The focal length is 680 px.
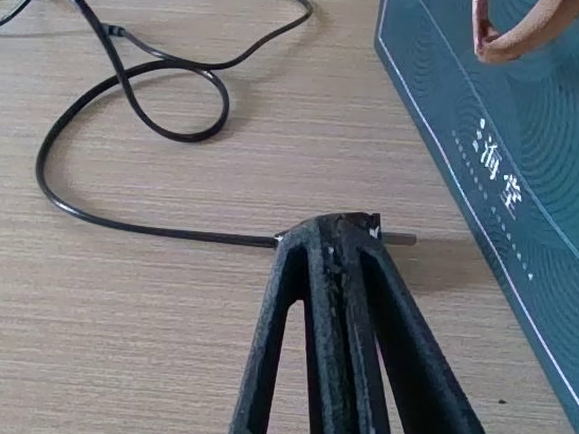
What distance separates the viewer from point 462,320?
27.5 centimetres

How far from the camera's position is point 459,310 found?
27.8 centimetres

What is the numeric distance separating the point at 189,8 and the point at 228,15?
2.6 cm

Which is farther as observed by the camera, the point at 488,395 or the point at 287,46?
the point at 287,46

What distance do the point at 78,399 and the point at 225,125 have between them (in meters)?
0.165

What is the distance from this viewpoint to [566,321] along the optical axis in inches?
9.45

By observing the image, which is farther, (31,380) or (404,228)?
(404,228)

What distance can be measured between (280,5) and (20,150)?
18.5 cm

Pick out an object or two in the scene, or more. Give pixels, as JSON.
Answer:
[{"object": "thin black cord", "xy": [143, 230]}]

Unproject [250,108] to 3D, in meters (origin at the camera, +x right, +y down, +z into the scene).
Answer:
(-0.021, -0.057, 0.362)

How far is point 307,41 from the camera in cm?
40.4

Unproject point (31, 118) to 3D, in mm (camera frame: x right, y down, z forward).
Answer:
(-135, -51, 356)

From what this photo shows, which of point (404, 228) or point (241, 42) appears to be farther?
point (241, 42)

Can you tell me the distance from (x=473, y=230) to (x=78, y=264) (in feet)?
0.564

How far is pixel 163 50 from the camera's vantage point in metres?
0.402

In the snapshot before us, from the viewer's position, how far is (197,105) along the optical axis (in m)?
0.369

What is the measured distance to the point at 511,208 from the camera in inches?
10.48

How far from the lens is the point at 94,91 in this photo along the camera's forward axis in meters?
0.369
